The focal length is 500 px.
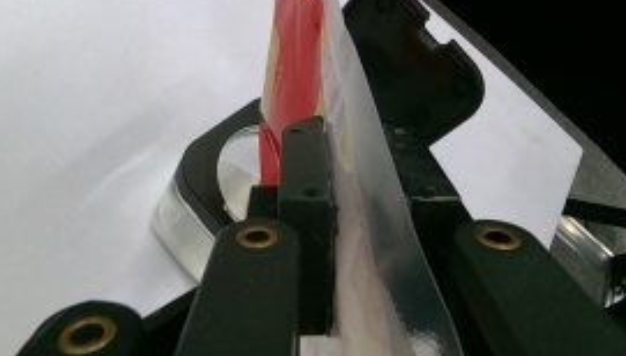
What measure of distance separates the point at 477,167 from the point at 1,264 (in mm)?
336

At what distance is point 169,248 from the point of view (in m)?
0.271

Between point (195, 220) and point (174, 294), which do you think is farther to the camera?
point (174, 294)

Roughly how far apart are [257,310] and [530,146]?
43.6 centimetres

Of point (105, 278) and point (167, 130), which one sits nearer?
point (105, 278)

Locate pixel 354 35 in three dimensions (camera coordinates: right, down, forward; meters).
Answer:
(0.019, -0.064, 0.222)

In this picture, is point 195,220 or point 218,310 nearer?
point 218,310

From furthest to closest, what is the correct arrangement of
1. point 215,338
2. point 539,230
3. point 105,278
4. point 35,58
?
point 539,230 → point 35,58 → point 105,278 → point 215,338

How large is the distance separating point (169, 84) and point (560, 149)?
1.155ft

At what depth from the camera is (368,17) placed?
21.5 cm

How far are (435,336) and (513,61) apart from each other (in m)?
1.182

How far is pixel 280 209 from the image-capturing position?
8.5 cm

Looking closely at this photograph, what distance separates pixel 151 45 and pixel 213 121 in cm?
6.7

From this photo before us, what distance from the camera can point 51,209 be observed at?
10.30 inches

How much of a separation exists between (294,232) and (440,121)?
155 mm

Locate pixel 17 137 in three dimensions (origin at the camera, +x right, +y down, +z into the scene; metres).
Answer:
(-0.162, -0.022, 0.266)

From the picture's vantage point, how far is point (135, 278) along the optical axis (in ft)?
0.878

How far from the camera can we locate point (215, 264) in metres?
0.070

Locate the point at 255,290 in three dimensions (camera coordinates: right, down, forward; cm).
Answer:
(-0.8, 1.4, 6.5)

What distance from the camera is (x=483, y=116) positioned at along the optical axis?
0.437 m

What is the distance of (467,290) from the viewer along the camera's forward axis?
0.230 feet

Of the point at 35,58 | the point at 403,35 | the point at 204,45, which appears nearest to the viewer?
the point at 403,35

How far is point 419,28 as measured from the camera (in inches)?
8.16
